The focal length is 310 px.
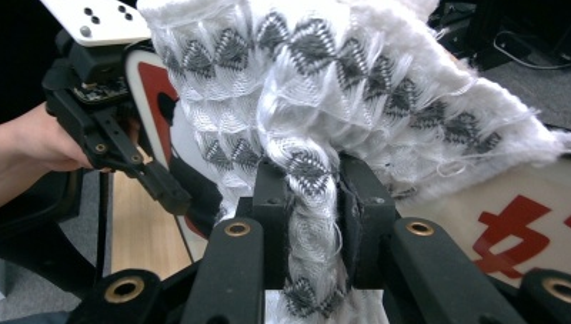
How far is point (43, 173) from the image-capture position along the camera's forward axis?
12.13 inches

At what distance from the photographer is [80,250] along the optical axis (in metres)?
1.197

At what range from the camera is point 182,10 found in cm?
7.9

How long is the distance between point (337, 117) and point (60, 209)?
1.299ft

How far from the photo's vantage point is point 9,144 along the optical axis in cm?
27.3

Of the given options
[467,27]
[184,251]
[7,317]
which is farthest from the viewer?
[467,27]

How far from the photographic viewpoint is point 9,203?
1.157ft

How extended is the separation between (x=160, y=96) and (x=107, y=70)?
0.074 meters

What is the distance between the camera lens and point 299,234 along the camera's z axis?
0.083 m

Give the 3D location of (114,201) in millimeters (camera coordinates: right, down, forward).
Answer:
(-263, 62, 475)

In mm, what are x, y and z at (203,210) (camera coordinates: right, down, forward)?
(-56, 33, 213)

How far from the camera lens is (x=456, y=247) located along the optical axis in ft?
0.208

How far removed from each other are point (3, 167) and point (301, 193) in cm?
34.0

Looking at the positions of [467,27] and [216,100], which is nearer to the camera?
[216,100]

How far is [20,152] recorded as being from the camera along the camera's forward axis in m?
0.273

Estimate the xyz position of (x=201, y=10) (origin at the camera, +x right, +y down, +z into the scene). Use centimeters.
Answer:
(-2.1, -3.9, 7.9)

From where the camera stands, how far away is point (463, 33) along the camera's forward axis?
145.5cm

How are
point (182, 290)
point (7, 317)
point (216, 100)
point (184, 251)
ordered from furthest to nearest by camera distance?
point (7, 317), point (184, 251), point (216, 100), point (182, 290)

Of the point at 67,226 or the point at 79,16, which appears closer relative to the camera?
the point at 79,16

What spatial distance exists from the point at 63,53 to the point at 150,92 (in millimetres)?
84

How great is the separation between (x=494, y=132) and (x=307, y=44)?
0.051m

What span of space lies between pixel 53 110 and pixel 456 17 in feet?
5.655
